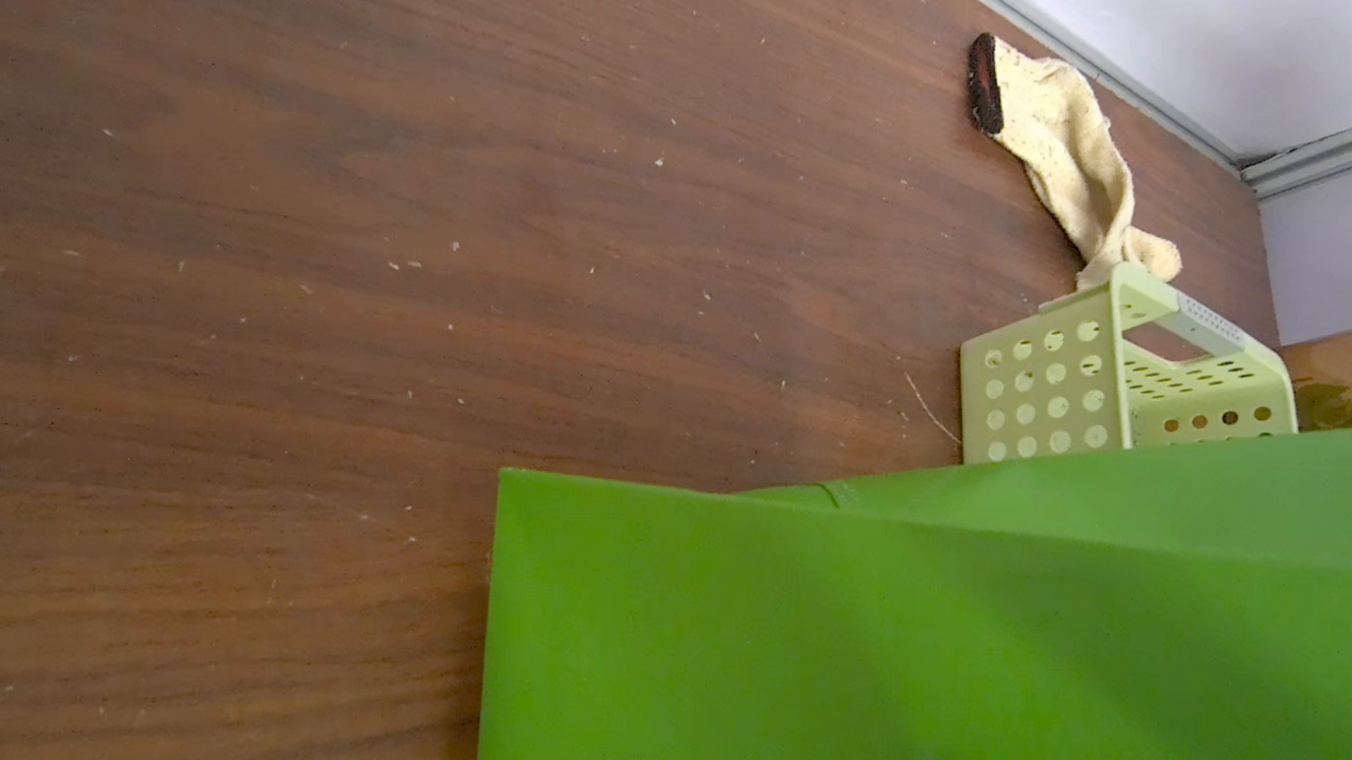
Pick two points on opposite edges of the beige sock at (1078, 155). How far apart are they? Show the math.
Actual span ≈ 6.4 cm
Opposite edges: (1031, 188), (1111, 134)
Apparent span = √((1111 - 1031)² + (188 - 134)²) = 97 px
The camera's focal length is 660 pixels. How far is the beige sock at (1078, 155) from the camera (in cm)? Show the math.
Depth = focal length · actual span / apparent span = 660 · 6.4 / 97 = 43.5 cm
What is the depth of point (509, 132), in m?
0.235
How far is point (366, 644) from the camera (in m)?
0.185
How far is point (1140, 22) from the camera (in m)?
0.495
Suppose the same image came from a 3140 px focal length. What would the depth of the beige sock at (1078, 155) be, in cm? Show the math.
Depth = focal length · actual span / apparent span = 3140 · 6.4 / 97 = 207.2 cm
